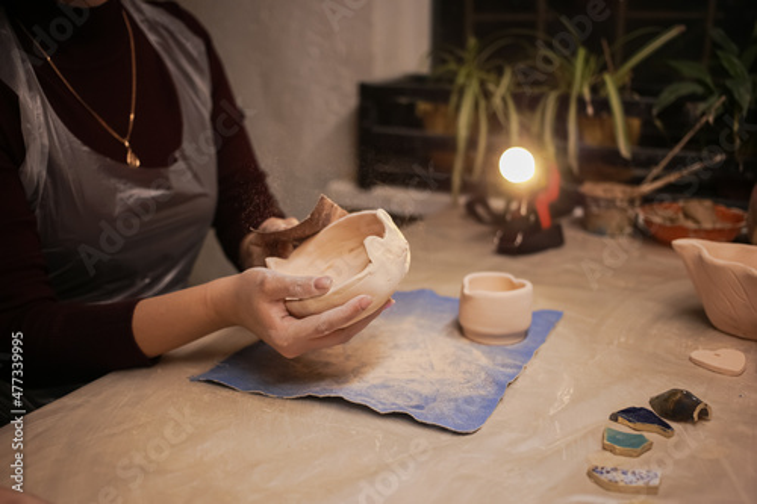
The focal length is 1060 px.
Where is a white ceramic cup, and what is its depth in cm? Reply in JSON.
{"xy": [495, 308], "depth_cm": 112.0}
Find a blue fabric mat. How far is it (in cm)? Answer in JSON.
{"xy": [398, 367], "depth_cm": 108.9}
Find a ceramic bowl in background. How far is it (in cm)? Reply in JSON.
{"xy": [682, 227], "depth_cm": 142.4}
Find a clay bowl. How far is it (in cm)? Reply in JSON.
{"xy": [350, 262], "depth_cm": 111.0}
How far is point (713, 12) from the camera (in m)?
1.736
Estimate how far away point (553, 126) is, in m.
1.672
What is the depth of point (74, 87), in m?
1.263
